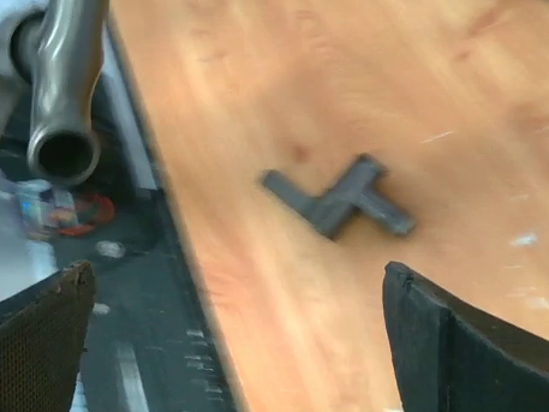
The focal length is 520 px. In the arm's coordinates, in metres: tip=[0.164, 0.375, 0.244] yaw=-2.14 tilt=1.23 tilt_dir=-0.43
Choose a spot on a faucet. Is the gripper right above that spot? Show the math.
Faucet: pixel (47, 42)
Going straight down, the gripper lands at: (376, 340)
Error right in the picture ≈ -0.049 m
Error up in the picture ≈ 0.069 m
Picture right, in the arm's axes = (cos(yaw), sin(yaw)) = (cos(-2.14), sin(-2.14)) = (-0.539, -0.842)
Picture up, in the arm's axes = (-sin(yaw), cos(yaw)) = (0.842, -0.539)
Move = error right × picture right + error up × picture up = -0.049 × (-0.539, -0.842) + 0.069 × (0.842, -0.539) = (0.085, 0.004) m
New position = tip + move = (0.164, 0.375) + (0.085, 0.004) = (0.249, 0.379) m
Distance to move = √(0.085² + 0.004²) = 0.085 m
Lined up (within 0.02 m)? 0.085 ≥ 0.02, so no
